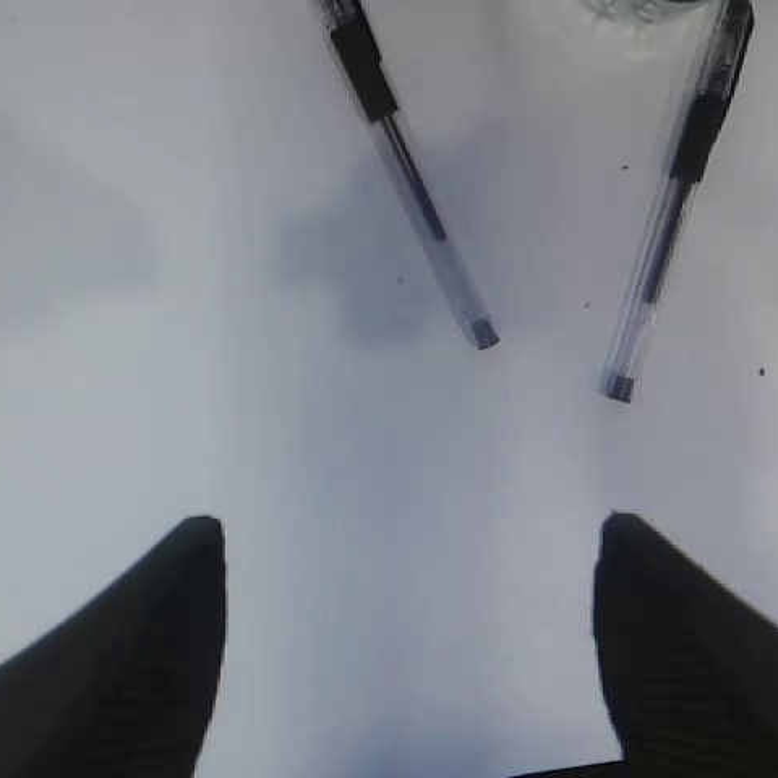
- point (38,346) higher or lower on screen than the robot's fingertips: Higher.
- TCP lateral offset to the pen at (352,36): Left 1.8 cm.
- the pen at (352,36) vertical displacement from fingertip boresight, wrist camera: Up 7.8 cm.
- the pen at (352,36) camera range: 25.2 cm.
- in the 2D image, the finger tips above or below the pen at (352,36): Below.
